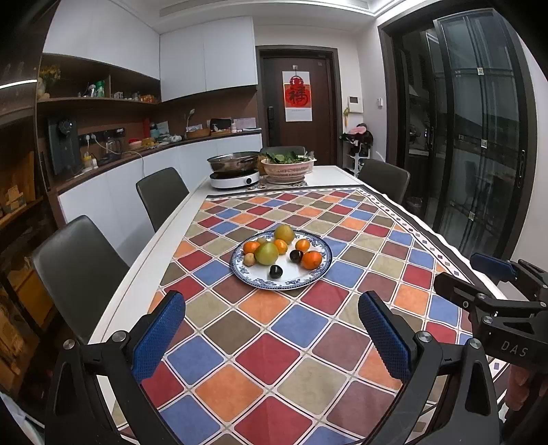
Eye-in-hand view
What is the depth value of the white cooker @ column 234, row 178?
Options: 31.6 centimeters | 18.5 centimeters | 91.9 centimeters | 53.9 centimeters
91.9 centimeters
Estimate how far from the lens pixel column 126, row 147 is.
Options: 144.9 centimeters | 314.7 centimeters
144.9 centimeters
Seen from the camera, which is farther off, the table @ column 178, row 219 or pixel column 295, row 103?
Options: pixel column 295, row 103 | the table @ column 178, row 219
pixel column 295, row 103
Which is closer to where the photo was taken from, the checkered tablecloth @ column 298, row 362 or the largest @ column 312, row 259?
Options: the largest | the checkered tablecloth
the checkered tablecloth
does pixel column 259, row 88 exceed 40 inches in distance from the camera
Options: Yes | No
Yes
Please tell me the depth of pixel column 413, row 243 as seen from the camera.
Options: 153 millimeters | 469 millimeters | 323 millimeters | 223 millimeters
469 millimeters
